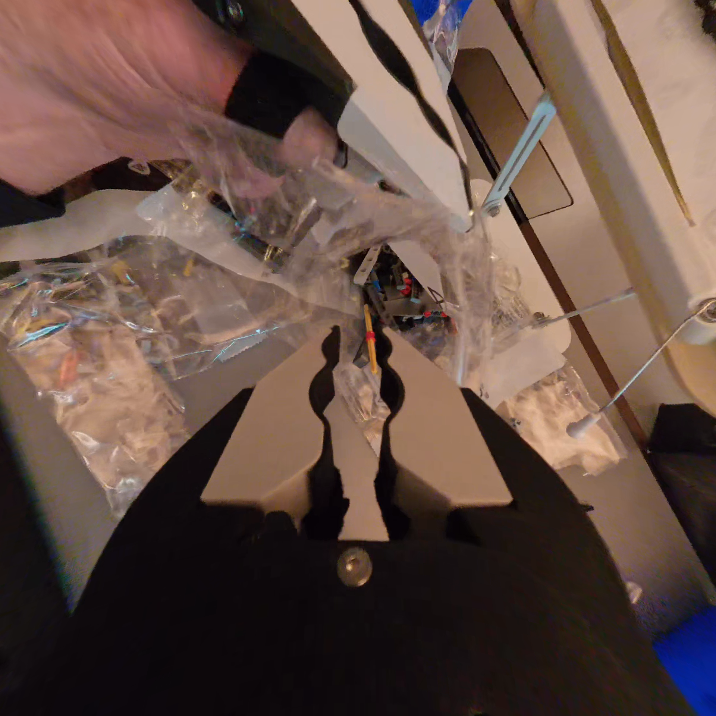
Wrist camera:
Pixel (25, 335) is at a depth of 18.4 centimeters.
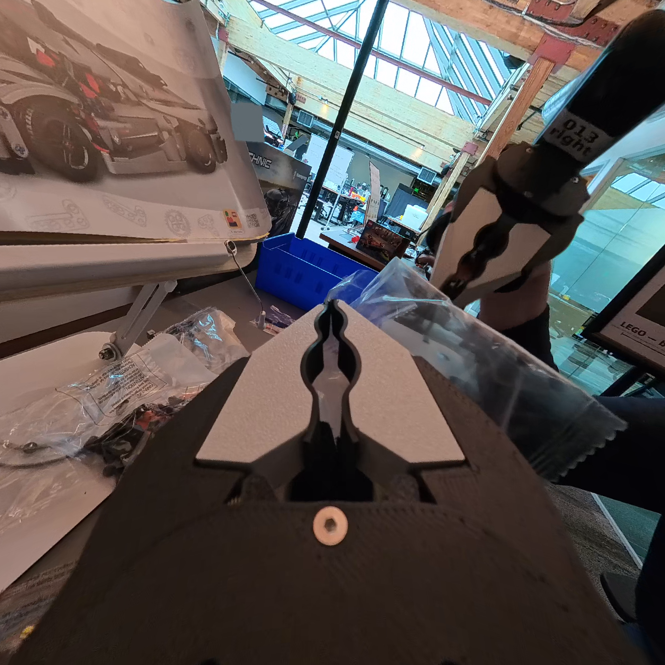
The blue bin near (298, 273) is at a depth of 56.9 centimeters.
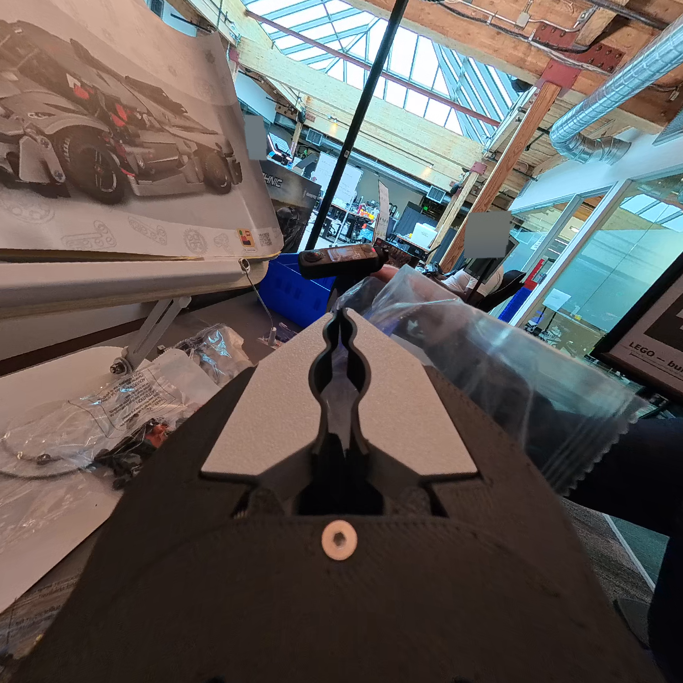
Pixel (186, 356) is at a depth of 33.8 centimeters.
